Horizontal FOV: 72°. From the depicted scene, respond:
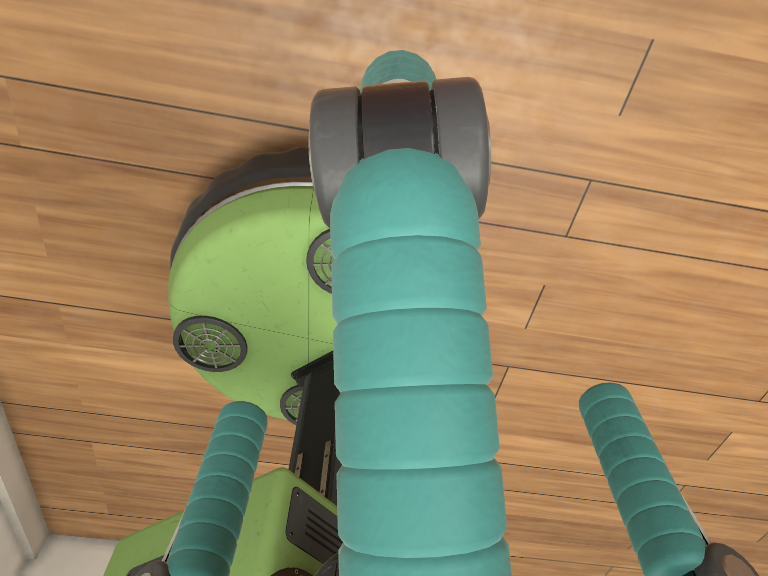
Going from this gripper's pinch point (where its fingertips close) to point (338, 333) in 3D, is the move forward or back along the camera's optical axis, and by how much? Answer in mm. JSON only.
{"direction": "back", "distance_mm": 88}

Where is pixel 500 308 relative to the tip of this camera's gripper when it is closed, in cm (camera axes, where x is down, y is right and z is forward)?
(3.9, 26.4, 110.5)

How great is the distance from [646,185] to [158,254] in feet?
3.37

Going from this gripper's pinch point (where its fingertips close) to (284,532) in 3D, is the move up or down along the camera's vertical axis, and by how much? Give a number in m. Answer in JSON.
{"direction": "down", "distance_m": 0.224}

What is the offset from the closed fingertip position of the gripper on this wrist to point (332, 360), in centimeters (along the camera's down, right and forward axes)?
(12.6, -10.4, 85.4)

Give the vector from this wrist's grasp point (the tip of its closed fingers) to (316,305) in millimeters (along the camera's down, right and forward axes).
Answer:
(21, -127, 800)

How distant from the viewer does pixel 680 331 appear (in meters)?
1.27

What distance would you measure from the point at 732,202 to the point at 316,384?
0.90 m

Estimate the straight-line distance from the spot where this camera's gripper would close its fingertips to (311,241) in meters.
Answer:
0.74

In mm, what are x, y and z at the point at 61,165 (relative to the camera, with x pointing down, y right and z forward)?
(-240, -633, 1039)

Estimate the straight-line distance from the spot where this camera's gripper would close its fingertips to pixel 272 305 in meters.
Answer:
0.83

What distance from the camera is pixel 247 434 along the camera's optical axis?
13.9 centimetres

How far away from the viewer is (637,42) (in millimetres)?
895

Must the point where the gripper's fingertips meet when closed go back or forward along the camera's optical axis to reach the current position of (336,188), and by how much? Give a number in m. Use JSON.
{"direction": "back", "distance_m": 0.085}

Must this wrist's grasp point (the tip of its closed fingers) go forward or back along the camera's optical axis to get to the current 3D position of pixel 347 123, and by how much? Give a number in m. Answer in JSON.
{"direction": "back", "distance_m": 0.085}

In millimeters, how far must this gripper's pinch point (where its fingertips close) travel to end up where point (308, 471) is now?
743

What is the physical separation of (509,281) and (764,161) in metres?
0.53

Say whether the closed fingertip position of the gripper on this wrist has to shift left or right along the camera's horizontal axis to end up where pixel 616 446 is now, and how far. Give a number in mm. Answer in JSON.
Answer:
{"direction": "right", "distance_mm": 48}

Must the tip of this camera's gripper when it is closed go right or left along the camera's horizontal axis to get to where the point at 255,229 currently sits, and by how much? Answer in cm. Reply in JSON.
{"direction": "left", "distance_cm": 21.3}

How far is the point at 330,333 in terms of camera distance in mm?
971
